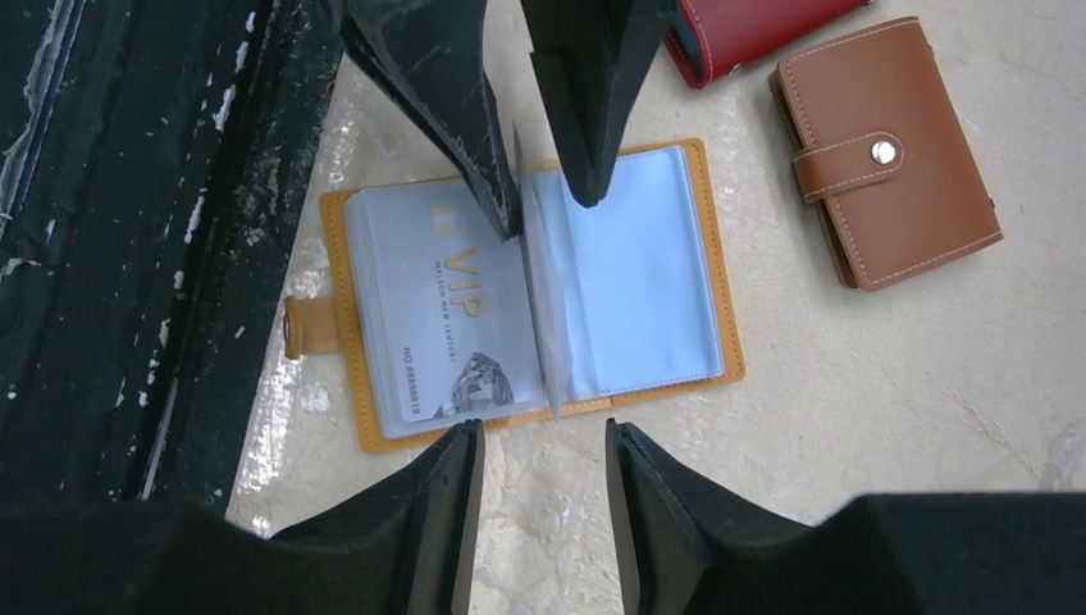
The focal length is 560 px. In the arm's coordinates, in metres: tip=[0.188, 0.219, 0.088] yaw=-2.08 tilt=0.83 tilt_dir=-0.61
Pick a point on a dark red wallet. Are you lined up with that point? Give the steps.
Dark red wallet: pixel (725, 32)
Spot straight below the gripper: (520, 420)
Error right in the image ≈ 0.081 m
Error up in the image ≈ 0.157 m
Image right, in the arm's axes = (cos(yaw), sin(yaw)) = (cos(-2.08), sin(-2.08)) = (-0.487, -0.873)
Image up, in the arm's axes = (-sin(yaw), cos(yaw)) = (0.873, -0.487)
Move = error right × image right + error up × image up = 0.081 × (-0.487, -0.873) + 0.157 × (0.873, -0.487) = (0.098, -0.147) m
Target = tip + move = (0.188, 0.219) + (0.098, -0.147) = (0.286, 0.072) m
Length of the move = √(0.098² + (-0.147)²) = 0.177 m
Lined up (within 0.02 m)? 0.177 ≥ 0.02, so no
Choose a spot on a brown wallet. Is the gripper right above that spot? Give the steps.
Brown wallet: pixel (888, 176)
Spot straight below the gripper: (520, 420)
Error right in the image ≈ 0.147 m
Error up in the image ≈ 0.099 m
Image right, in the arm's axes = (cos(yaw), sin(yaw)) = (cos(-2.08), sin(-2.08)) = (-0.487, -0.873)
Image up, in the arm's axes = (-sin(yaw), cos(yaw)) = (0.873, -0.487)
Move = error right × image right + error up × image up = 0.147 × (-0.487, -0.873) + 0.099 × (0.873, -0.487) = (0.015, -0.177) m
Target = tip + move = (0.188, 0.219) + (0.015, -0.177) = (0.203, 0.042) m
Length of the move = √(0.015² + (-0.177)²) = 0.178 m
Lined up (within 0.02 m)? 0.178 ≥ 0.02, so no
